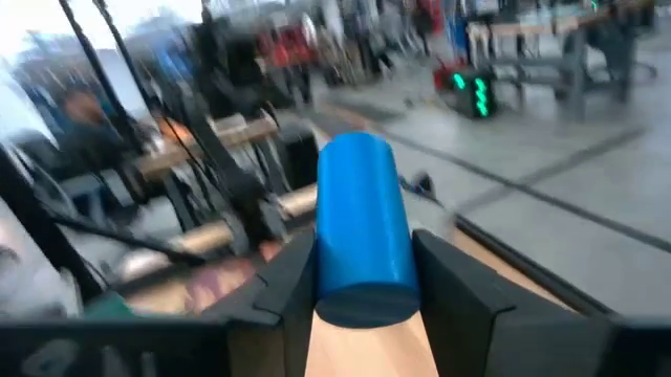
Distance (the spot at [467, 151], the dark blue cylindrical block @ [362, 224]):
3.12 meters.
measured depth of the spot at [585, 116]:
3.00 meters.
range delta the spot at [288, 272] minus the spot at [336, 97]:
-5.89 meters.
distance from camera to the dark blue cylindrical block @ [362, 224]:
0.09 meters.
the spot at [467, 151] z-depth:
2.97 meters.
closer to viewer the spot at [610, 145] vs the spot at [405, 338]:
The spot at [405, 338].
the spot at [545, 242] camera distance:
1.76 meters.
